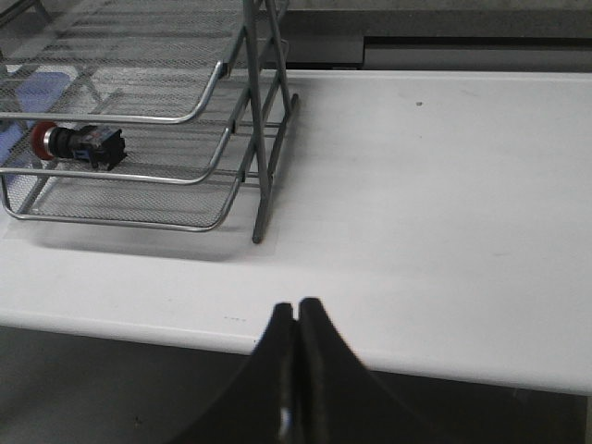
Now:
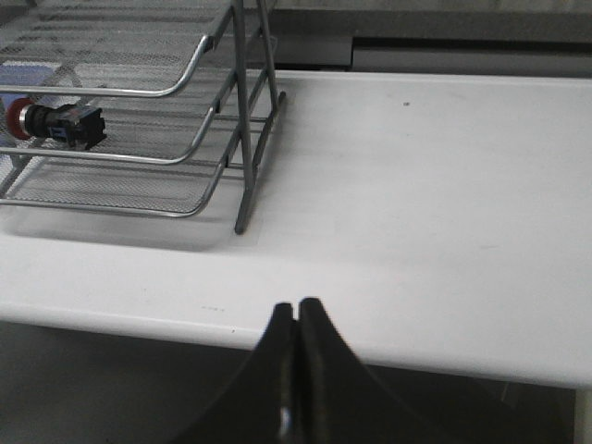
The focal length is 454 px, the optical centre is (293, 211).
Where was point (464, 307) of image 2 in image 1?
[476, 316]
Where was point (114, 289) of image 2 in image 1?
[139, 300]
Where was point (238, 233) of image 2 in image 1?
[255, 243]
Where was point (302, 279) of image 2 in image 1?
[319, 289]
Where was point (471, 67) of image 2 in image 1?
[484, 63]
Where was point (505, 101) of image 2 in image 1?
[519, 98]
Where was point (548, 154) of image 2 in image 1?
[562, 155]
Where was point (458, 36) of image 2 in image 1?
[471, 33]
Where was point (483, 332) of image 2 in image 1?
[494, 341]
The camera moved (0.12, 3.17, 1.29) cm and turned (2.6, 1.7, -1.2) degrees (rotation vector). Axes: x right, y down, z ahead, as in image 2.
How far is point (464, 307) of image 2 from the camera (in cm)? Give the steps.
Match in image 1: (476, 316)
Lens distortion: small
With the camera's turn undone = (476, 316) rotated by (-2.6, -1.7, 1.2) degrees = (460, 340)
Disparity in y = 340 - 307 = 33 px
Pixels from centre = 340 - 211 = 129 px
Depth = (focal length · move down - pixels from centre · move ahead) / disparity = (454 · 3.17 - 129 · 1.29) / 33 = (1439.18 - 166.41) / 33 = 1272.77 / 33 = 38.6 cm
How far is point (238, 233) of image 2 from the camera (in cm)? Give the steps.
Match in image 1: (255, 243)
Lens distortion: small
With the camera's turn undone = (255, 243) rotated by (-2.6, -1.7, 1.2) degrees = (240, 263)
Disparity in y = 263 - 233 = 30 px
Pixels from centre = 263 - 211 = 52 px
Depth = (focal length · move down - pixels from centre · move ahead) / disparity = (454 · 3.17 - 52 · 1.29) / 30 = (1439.18 - 67.08) / 30 = 1372.1 / 30 = 45.7 cm
